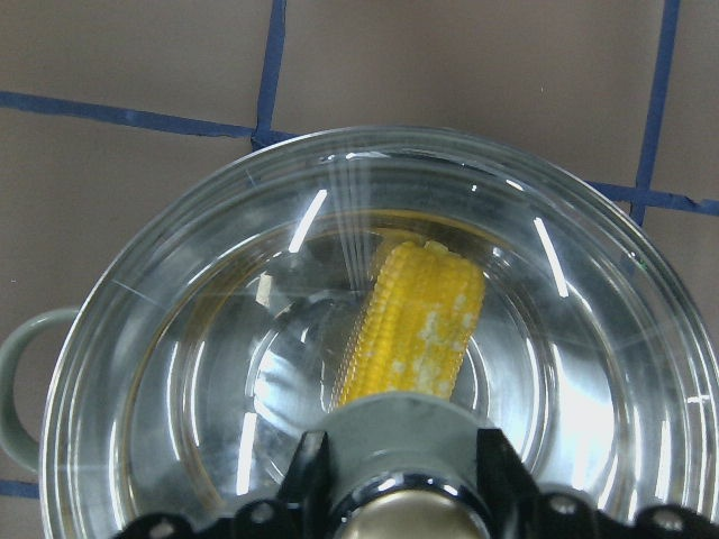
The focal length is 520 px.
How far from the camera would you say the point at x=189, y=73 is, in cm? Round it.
31 cm
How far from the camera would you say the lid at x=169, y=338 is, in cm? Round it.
21 cm
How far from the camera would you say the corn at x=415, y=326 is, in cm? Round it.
23 cm
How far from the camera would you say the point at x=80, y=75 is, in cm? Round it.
31 cm
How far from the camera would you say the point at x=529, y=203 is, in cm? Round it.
20 cm
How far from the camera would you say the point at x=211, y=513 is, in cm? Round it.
25 cm
